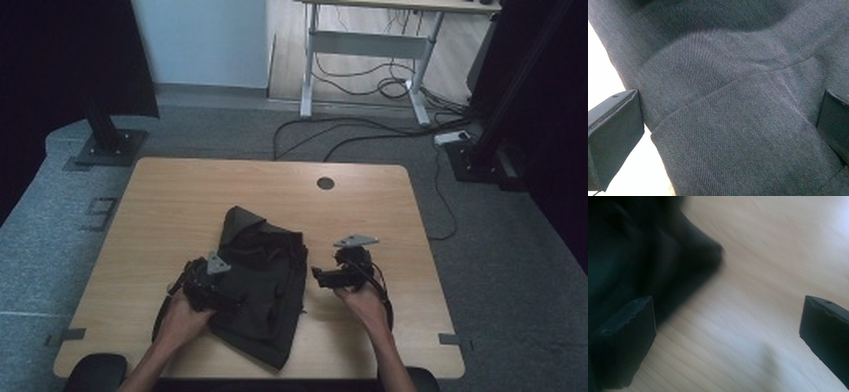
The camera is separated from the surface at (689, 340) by 14cm.
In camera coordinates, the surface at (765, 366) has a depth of 13cm.
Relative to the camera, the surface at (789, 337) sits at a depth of 14cm.
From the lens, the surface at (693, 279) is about 17cm away.
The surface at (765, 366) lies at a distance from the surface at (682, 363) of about 6cm.
